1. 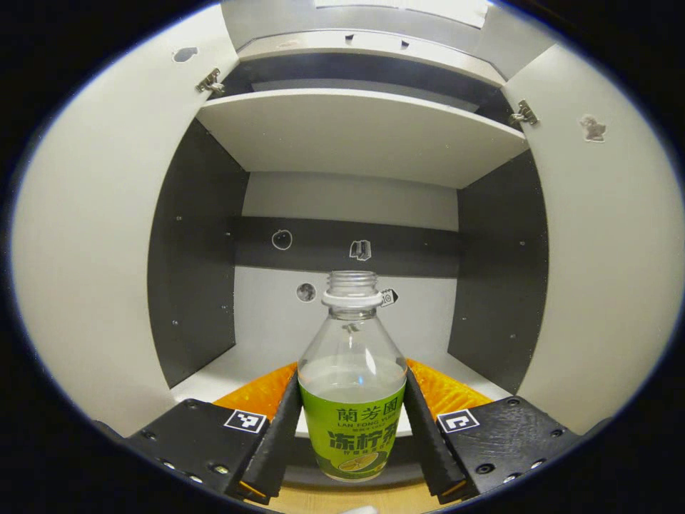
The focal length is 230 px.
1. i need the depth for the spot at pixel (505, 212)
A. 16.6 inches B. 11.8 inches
B. 11.8 inches
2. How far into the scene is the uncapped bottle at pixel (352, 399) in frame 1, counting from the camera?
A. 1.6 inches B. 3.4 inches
B. 3.4 inches
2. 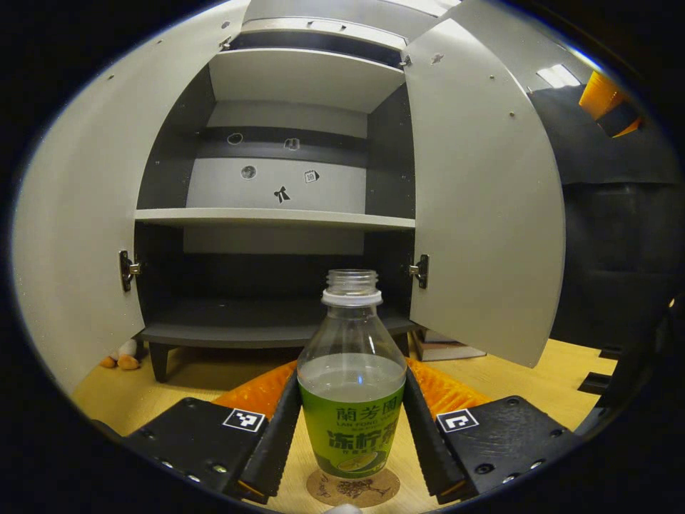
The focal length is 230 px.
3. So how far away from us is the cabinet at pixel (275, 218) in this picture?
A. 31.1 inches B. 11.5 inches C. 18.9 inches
B. 11.5 inches
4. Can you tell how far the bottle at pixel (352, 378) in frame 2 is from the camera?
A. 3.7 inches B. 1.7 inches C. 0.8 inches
A. 3.7 inches
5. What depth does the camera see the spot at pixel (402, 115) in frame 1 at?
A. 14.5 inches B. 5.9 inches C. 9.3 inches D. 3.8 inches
C. 9.3 inches
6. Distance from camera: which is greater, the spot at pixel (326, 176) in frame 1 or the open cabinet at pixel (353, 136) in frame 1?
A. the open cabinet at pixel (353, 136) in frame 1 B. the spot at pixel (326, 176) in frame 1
B. the spot at pixel (326, 176) in frame 1
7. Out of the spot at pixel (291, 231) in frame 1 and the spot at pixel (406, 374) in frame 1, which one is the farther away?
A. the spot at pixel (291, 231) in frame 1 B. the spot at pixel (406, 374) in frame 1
A. the spot at pixel (291, 231) in frame 1
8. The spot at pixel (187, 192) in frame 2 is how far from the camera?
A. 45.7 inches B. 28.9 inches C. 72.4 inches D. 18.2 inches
D. 18.2 inches
